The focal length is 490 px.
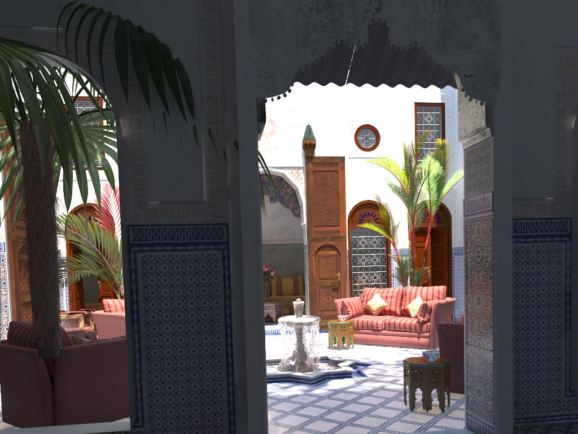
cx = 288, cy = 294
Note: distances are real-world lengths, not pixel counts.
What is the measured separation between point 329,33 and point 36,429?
2.20 meters

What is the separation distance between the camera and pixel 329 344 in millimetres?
5896

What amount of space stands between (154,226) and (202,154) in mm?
410

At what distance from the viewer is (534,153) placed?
2.58 metres

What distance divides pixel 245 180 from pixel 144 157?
1.82ft

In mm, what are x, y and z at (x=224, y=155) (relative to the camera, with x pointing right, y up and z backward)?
(-305, 664, -2356)

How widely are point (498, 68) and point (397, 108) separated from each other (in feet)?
17.4

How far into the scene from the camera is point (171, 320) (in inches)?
93.5

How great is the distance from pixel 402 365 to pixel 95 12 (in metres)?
3.70

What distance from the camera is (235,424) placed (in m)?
2.45

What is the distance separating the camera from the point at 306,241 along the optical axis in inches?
281

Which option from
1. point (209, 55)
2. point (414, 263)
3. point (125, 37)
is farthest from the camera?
point (414, 263)

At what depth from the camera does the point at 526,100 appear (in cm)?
256

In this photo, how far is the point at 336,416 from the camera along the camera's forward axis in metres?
3.20

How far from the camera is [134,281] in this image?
2.34m

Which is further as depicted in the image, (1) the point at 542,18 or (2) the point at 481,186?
(1) the point at 542,18

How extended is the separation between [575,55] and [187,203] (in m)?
2.16

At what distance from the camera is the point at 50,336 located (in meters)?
2.66

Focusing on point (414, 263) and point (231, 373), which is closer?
point (231, 373)

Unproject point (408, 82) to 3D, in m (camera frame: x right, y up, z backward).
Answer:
(0.77, 1.37, -3.18)

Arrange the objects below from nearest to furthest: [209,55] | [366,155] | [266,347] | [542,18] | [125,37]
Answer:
[125,37] < [209,55] < [542,18] < [266,347] < [366,155]

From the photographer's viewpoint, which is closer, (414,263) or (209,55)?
(209,55)

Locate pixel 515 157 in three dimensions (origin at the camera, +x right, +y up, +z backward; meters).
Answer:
(1.18, 0.72, -2.57)
